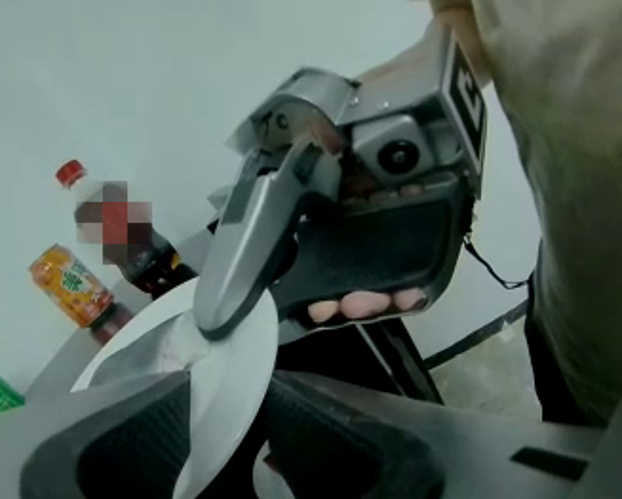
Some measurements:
Which is nearer to the camera, would you say: the spot at pixel (145, 65) or the spot at pixel (436, 256)?
the spot at pixel (436, 256)
Checking: how far is the spot at pixel (438, 191) from my camera right now? No need to be exact.
around 14 centimetres
i need the depth for the spot at pixel (364, 136)
No need to be exact.
around 12 centimetres
